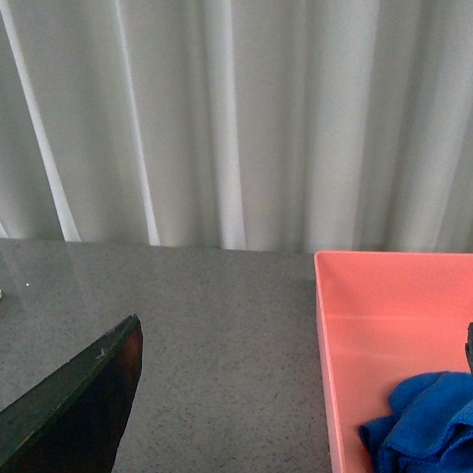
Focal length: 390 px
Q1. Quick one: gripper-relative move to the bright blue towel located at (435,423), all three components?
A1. Right: 5.4 inches, down: 9.3 inches, forward: 5.5 inches.

